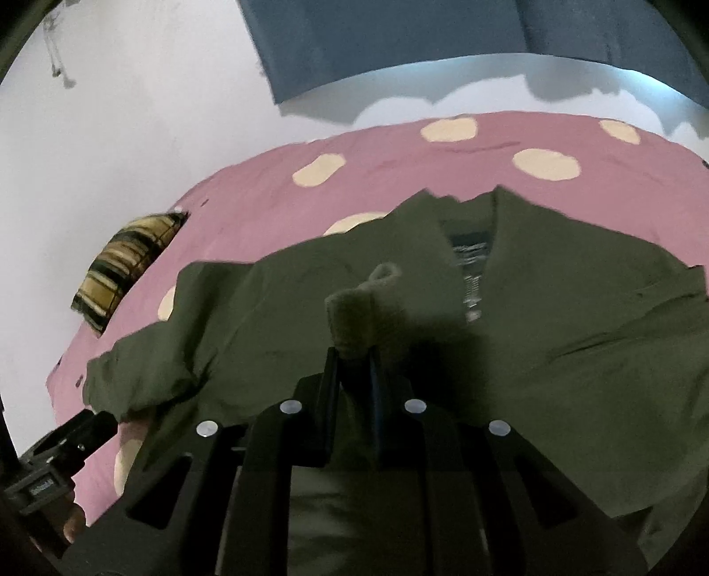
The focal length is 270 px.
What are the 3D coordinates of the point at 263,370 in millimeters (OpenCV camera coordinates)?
(-77, 72, 227)

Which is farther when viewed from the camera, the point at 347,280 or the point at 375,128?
the point at 375,128

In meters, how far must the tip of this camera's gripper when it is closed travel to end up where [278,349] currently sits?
0.13

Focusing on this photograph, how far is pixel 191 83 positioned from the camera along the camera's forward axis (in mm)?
677

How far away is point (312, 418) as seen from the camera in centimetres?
7.9

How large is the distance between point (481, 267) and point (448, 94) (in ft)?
2.03

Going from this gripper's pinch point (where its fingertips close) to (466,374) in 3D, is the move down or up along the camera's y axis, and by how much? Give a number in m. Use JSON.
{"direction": "down", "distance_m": 0.023}

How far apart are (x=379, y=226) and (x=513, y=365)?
0.637 feet

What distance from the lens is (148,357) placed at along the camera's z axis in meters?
0.29

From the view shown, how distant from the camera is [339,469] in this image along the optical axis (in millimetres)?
152

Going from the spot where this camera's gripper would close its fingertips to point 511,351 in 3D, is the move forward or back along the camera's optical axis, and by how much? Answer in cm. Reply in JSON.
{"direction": "forward", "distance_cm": 4.0}

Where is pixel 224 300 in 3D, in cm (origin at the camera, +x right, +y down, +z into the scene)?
(-14.5, 1.4, 29.4)

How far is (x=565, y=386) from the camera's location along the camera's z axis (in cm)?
13.6

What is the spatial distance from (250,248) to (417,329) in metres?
0.29

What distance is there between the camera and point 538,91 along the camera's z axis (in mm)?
448

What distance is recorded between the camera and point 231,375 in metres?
0.23

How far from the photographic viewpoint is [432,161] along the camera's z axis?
0.37 m

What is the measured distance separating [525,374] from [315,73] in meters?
0.73

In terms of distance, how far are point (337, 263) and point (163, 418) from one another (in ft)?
0.83

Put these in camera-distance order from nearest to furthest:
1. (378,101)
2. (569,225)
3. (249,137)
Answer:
(569,225) < (378,101) < (249,137)

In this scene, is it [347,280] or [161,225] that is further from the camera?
[161,225]

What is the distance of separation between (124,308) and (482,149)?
2.480 ft

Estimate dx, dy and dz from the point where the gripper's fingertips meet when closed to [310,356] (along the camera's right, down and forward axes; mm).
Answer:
(-34, 20, 93)

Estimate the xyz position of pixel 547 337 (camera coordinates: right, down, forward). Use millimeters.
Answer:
(146, 37, 163)

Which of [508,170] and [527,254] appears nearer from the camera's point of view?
[527,254]

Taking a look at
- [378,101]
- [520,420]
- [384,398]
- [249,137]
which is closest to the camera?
[384,398]

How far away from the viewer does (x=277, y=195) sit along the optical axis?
475 millimetres
